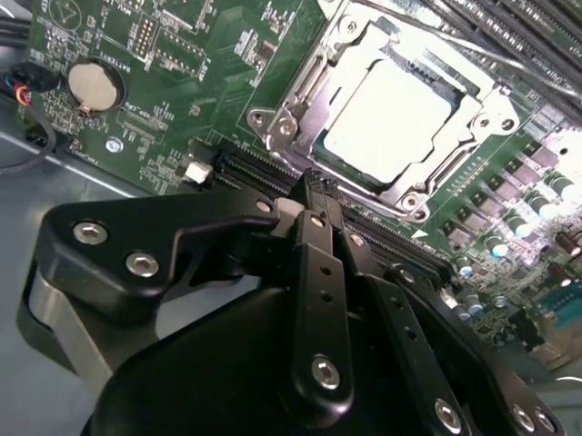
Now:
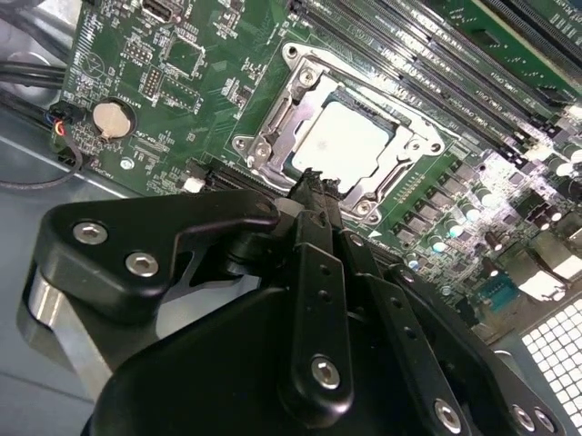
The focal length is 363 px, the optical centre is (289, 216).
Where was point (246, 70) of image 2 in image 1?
[268, 19]
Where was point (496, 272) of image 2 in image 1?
[569, 280]
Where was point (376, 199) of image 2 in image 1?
[426, 190]
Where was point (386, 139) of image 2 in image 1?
[447, 113]
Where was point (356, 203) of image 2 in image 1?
[401, 195]
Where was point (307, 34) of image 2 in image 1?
out of view
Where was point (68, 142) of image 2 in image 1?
[37, 115]
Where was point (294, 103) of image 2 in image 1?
[329, 63]
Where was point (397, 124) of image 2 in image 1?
[463, 93]
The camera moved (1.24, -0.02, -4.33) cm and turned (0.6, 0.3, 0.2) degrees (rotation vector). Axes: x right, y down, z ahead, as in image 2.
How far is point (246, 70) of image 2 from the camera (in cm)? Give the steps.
Same point in image 1: (268, 19)
Lens distortion: small
Without the rotation = (268, 19) rotated by (-0.6, -0.3, -0.2) degrees = (266, 24)
Shift in y = 24 − 70 = -46 px
Pixels from centre = 24 − 216 = -192 px
Depth = (focal length × move down − pixels from centre × move ahead) / shift = (363 × (-0.02) − (-192) × (-4.33)) / (-46) = (-7.26 − 831.36) / (-46) = -838.62 / (-46) = 18.2 cm
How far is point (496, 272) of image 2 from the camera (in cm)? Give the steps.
Same point in image 1: (569, 280)
Lens distortion: small
Without the rotation = (569, 280) rotated by (-0.6, -0.3, -0.2) degrees = (567, 283)
Shift in x = 567 − 496 = 71 px
Pixels from centre = 567 − 289 = 278 px
Depth = (focal length × move right − pixels from centre × move ahead) / shift = (363 × 1.24 − 278 × (-4.33)) / 71 = (450.12 − (-1203.74)) / 71 = 1653.86 / 71 = 23.3 cm
